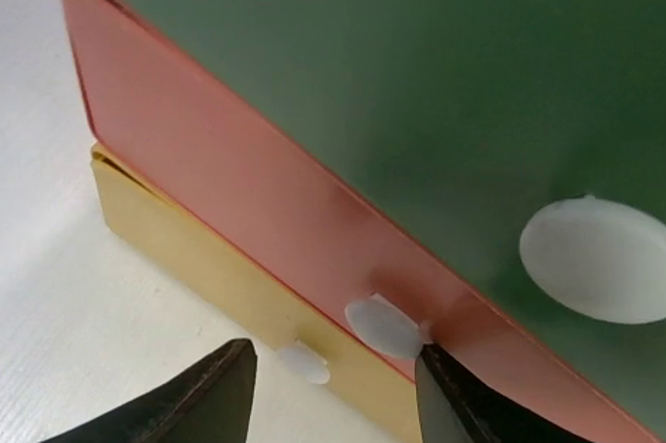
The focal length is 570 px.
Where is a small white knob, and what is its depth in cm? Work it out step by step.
Pixel: (298, 355)
Opposite edges: (283, 346), (328, 380)
Apparent size = √((328 − 283)² + (380 − 346)²) = 56 px
Physical size ≈ 2.2 cm
Depth = focal length × physical size ÷ apparent size = 570 × 2.2 ÷ 56 = 22.4 cm
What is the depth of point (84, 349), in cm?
21.0
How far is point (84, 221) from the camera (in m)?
0.22
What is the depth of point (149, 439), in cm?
8.2
